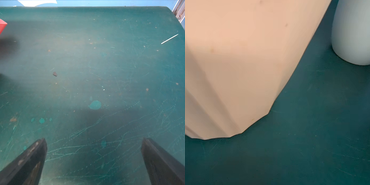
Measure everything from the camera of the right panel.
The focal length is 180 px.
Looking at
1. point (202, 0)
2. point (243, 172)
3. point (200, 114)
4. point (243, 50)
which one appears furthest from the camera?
point (243, 172)

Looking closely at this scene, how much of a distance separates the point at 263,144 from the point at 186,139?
7.3cm

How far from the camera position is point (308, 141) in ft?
0.593

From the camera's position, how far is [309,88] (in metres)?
0.224

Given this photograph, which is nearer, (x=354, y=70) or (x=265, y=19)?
(x=265, y=19)

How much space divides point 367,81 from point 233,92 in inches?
8.01

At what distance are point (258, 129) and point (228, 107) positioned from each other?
0.245ft

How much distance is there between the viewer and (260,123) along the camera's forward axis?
181mm

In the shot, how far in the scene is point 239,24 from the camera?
67 millimetres

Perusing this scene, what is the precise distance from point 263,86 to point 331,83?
144 millimetres

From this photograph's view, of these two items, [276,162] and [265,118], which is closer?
[276,162]

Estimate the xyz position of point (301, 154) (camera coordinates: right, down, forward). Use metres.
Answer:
(0.021, 0.054, 0.171)

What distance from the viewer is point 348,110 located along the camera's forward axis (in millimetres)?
214

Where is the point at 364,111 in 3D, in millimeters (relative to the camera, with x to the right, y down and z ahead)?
(93, 20, 218)

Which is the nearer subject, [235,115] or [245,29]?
[245,29]

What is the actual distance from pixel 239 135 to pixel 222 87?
0.290ft

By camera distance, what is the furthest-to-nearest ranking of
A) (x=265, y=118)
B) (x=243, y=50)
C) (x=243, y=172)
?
(x=265, y=118), (x=243, y=172), (x=243, y=50)

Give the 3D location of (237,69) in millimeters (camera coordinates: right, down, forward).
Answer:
(-20, -10, 85)

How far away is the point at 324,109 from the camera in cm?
20.8

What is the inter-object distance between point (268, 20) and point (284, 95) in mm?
140

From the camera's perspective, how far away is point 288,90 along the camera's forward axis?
0.215 m

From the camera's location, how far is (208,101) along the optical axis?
0.309ft

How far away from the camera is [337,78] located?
24.2 centimetres
